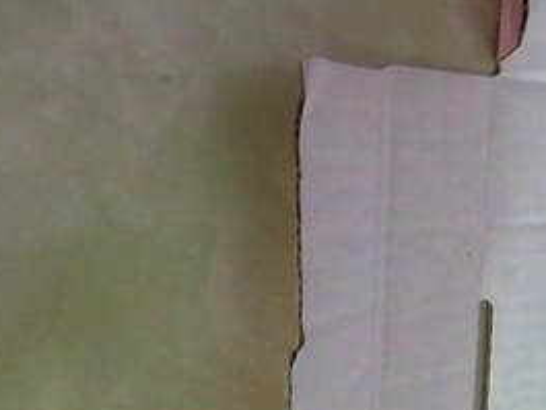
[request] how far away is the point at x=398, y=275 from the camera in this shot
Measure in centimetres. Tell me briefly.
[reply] The distance between the lens and the point at x=398, y=275 is 15.1 cm.
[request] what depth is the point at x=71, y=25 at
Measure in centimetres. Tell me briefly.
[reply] Seen from the camera, the point at x=71, y=25 lies at a depth of 11.2 cm.
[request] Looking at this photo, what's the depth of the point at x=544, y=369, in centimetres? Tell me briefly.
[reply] The distance between the lens and the point at x=544, y=369 is 17.8 cm.
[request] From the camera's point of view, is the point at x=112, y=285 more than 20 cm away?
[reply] no
